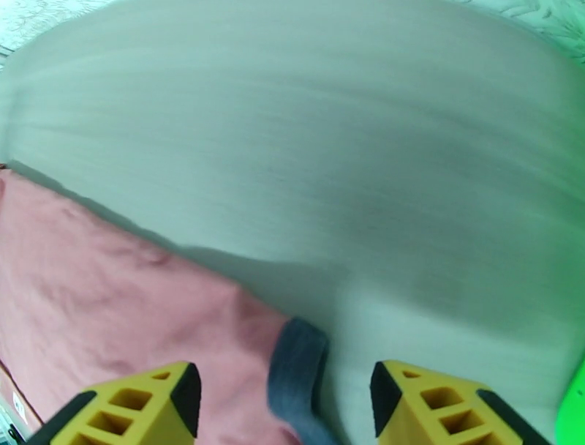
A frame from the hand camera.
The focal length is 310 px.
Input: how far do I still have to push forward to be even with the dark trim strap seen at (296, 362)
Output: Around 2.5 centimeters.
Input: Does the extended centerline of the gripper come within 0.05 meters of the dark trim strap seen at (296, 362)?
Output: Yes.
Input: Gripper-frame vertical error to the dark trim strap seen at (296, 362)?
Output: 2.2 centimeters down.
